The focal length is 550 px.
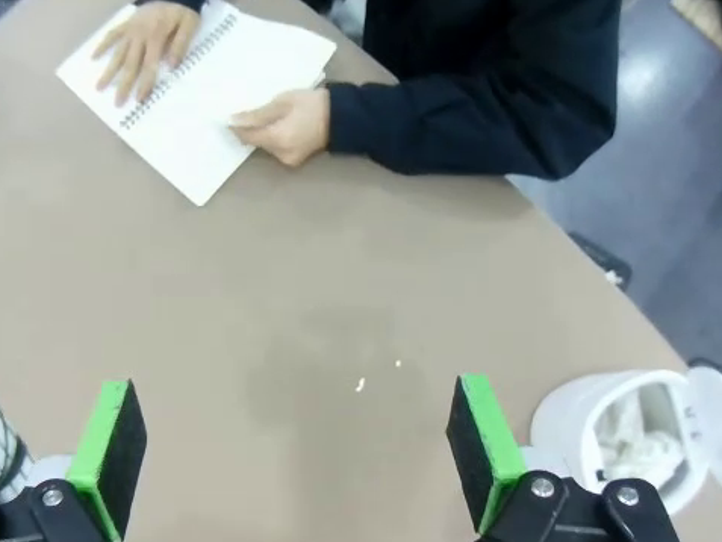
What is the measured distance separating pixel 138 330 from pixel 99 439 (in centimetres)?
47.8

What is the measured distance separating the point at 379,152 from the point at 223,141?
17.6 centimetres

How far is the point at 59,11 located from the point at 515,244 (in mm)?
665

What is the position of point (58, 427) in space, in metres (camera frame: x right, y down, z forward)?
(-0.330, 0.173, 0.524)

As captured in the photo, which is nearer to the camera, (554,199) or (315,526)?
(315,526)

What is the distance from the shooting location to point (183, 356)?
21.44 inches

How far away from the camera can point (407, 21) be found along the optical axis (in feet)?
2.053

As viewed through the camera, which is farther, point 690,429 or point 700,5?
point 700,5

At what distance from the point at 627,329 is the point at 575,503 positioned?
21.17 inches

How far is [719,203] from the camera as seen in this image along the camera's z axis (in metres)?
1.560

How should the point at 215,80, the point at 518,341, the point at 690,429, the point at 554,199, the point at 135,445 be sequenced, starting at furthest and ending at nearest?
the point at 554,199
the point at 215,80
the point at 518,341
the point at 690,429
the point at 135,445

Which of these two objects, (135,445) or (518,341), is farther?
(518,341)

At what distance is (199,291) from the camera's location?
0.557m

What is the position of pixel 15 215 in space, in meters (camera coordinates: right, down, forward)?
(-0.410, -0.065, 0.565)

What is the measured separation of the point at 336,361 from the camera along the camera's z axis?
0.549 m

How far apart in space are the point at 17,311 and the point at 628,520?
2.094 ft

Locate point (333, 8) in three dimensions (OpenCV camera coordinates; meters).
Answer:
(-0.039, -0.393, 0.761)

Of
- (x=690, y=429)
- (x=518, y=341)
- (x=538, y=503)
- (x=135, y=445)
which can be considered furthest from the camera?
(x=518, y=341)

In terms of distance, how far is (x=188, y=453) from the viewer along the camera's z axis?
526 mm

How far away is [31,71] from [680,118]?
184.4cm

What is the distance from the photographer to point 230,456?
1.732 ft

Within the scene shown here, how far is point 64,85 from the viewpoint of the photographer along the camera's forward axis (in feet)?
1.954

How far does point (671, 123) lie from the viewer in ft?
5.259
